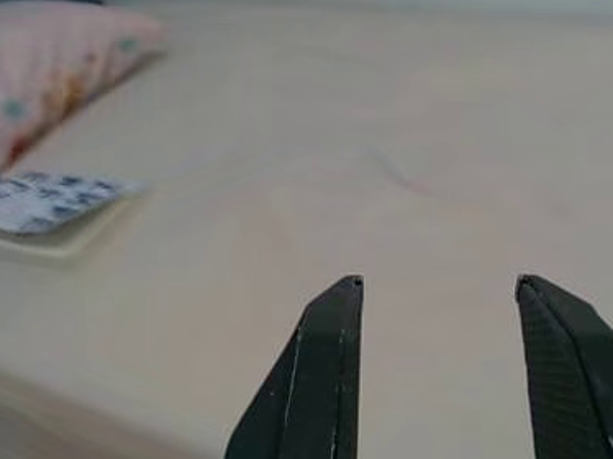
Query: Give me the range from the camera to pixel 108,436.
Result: approximately 0.574 metres
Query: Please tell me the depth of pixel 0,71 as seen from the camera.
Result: approximately 0.939 metres
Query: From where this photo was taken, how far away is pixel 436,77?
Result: approximately 0.901 metres
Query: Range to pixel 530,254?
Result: approximately 0.607 metres
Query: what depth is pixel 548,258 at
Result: approximately 0.598 metres
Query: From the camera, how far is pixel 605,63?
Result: approximately 0.853 metres
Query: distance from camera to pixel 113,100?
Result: approximately 1.029 metres
